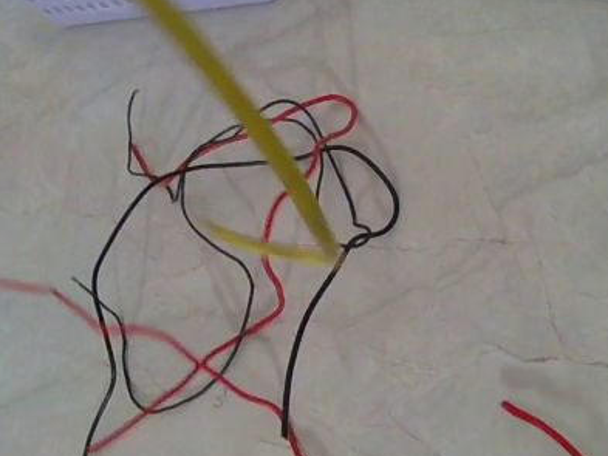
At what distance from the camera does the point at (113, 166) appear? 42.9 cm
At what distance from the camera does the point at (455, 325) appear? 25.5 cm
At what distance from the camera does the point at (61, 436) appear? 35.7 cm
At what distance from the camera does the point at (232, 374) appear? 30.8 cm
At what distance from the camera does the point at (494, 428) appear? 23.0 cm
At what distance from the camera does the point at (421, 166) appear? 29.6 cm
